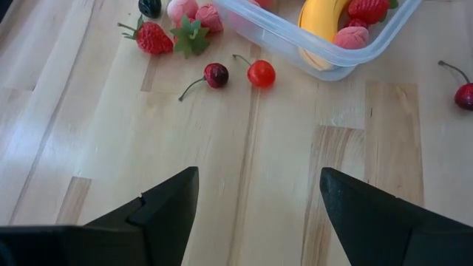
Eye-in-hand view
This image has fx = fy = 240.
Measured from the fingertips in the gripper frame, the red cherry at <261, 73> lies 0.010 m to the right, 0.034 m up and 0.123 m forward.
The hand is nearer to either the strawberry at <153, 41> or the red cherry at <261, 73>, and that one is the red cherry.
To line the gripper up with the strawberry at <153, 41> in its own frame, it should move 0.097 m to the left and 0.062 m up.
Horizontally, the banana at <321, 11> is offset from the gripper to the right.
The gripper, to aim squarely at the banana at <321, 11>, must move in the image up.
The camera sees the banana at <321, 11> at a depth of 0.206 m.
